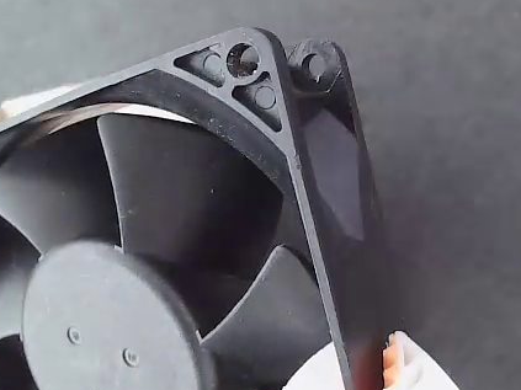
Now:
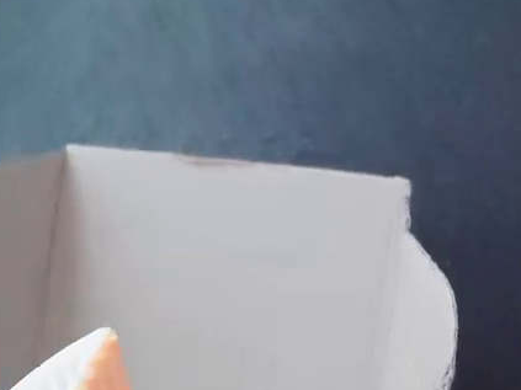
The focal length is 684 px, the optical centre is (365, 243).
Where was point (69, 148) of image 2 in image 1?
[2, 109]
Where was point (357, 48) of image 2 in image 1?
out of view
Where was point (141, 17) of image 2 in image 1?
out of view
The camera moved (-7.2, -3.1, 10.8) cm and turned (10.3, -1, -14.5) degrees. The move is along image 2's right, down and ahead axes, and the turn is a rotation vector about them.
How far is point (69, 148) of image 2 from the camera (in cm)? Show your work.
Match in image 1: (2, 109)
Lens distortion: too large to triangulate
Depth ≈ 28.7 cm
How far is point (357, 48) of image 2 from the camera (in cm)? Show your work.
Match in image 1: out of view, so can't triangulate
Depth ≈ 39.4 cm
